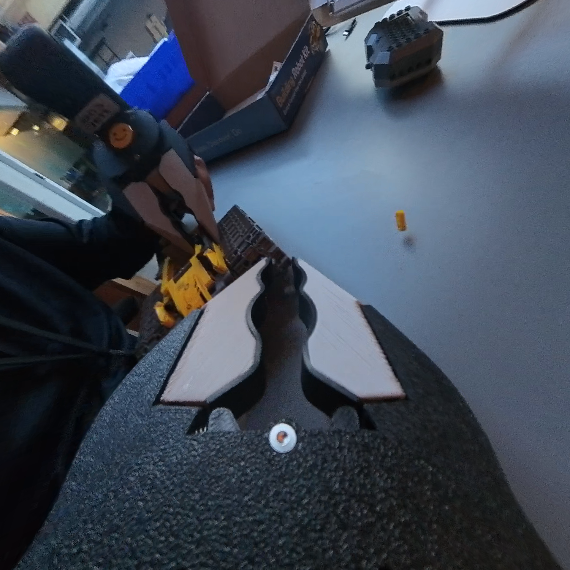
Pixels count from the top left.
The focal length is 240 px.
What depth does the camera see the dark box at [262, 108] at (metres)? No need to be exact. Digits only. 0.36
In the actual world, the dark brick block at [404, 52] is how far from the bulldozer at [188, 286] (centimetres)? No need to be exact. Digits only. 30
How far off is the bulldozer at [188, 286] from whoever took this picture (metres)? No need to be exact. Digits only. 0.20
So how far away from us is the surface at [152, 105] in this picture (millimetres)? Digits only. 661
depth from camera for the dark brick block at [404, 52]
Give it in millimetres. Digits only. 234
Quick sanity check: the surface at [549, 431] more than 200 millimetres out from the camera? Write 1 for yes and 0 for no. 0
